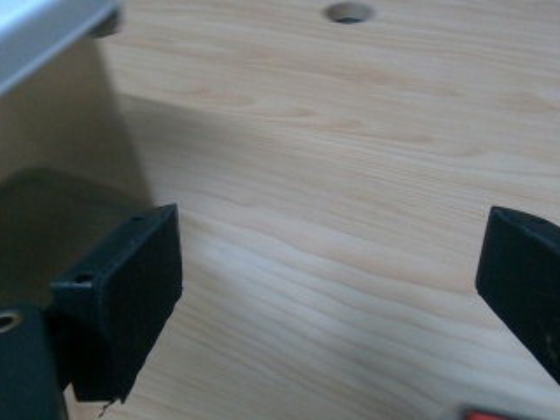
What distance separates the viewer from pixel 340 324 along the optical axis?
0.18 m

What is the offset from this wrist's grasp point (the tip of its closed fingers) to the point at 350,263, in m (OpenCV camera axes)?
(0.025, 0.022, 0.089)

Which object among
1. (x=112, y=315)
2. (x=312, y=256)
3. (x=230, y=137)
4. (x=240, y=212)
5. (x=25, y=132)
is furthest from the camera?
(x=25, y=132)

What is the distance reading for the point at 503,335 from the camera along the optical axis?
6.75 inches

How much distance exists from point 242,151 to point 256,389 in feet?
0.50

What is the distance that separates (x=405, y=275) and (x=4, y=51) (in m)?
0.19

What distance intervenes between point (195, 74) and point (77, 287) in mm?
299

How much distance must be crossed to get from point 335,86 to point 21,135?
24.3 cm

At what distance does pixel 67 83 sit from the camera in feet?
1.09

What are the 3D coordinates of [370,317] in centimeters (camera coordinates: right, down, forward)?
(4.4, 5.2, 18.2)

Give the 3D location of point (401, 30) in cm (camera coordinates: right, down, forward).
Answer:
(11.4, -16.8, 35.0)

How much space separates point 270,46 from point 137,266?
0.32 m

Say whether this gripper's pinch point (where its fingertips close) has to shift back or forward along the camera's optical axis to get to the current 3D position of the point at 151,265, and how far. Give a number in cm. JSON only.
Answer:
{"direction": "back", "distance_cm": 3.6}

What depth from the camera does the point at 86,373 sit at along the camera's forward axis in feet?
0.21

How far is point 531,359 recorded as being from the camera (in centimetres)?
16.4

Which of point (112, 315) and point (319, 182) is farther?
point (319, 182)

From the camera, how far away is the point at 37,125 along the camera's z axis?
298 millimetres

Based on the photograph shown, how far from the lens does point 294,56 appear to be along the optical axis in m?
0.33

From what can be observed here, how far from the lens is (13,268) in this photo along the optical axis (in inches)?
8.50

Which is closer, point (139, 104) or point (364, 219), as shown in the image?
point (364, 219)

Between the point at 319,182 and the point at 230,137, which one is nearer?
the point at 319,182

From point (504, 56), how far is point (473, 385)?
0.28m

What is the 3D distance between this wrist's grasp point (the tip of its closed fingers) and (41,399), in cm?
8.0

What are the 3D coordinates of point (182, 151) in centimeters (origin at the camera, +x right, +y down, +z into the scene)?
(-6.7, -4.1, 26.7)

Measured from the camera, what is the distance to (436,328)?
6.92 inches

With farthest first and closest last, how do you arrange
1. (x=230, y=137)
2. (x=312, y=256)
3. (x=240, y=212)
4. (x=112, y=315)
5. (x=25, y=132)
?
(x=25, y=132) → (x=230, y=137) → (x=240, y=212) → (x=312, y=256) → (x=112, y=315)

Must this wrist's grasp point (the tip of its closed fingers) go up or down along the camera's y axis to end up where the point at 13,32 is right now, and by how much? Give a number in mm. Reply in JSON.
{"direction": "up", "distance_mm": 70}
